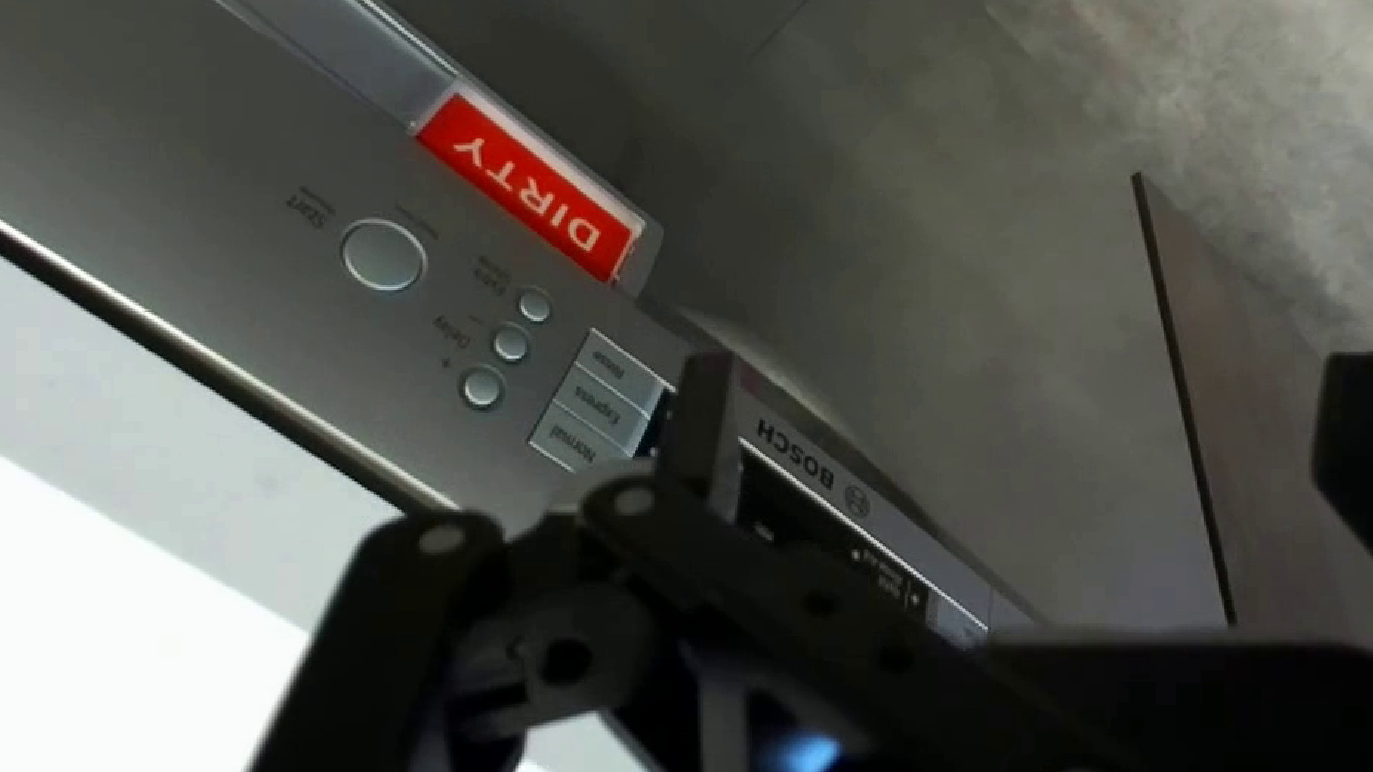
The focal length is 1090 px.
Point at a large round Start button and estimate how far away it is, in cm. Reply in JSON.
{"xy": [383, 256], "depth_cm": 29.4}
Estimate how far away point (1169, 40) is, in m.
0.919
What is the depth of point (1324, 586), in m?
0.643
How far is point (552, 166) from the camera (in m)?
0.374
